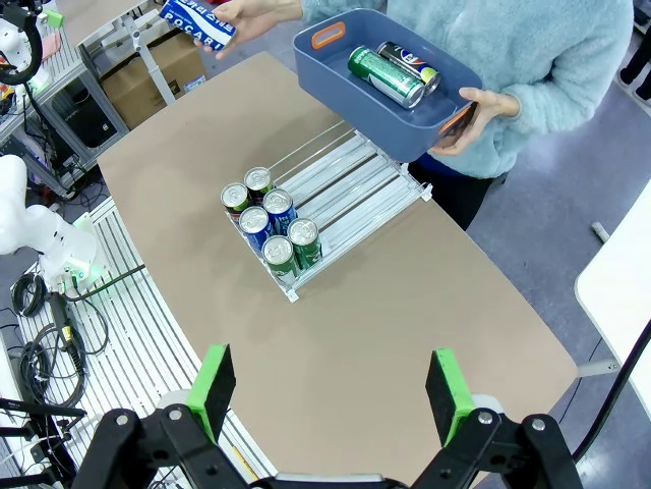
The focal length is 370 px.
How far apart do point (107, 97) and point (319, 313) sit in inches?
69.20

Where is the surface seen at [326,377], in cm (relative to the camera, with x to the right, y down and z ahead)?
(0.2, 23.3, 65.8)

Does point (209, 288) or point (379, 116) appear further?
point (209, 288)

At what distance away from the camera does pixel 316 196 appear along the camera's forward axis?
2.598 ft

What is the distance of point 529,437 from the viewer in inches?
3.32

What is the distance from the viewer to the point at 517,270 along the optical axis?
1.644 metres

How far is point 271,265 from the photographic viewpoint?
0.610 metres

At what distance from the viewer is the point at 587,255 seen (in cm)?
163.3

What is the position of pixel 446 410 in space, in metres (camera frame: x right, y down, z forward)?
(0.041, 0.053, 0.112)

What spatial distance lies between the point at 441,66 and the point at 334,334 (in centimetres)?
52.3

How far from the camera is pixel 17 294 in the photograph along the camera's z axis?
2.857 feet

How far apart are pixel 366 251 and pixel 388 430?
1.164 feet

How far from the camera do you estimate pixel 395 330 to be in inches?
26.86

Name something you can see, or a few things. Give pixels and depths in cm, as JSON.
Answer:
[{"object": "dispenser", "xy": [356, 183], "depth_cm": 79.5}]

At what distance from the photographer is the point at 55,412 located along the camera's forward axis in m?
0.610

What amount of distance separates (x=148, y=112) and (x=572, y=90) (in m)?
2.123

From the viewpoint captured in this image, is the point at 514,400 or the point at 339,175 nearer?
the point at 514,400

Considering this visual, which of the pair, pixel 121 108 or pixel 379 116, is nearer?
pixel 379 116
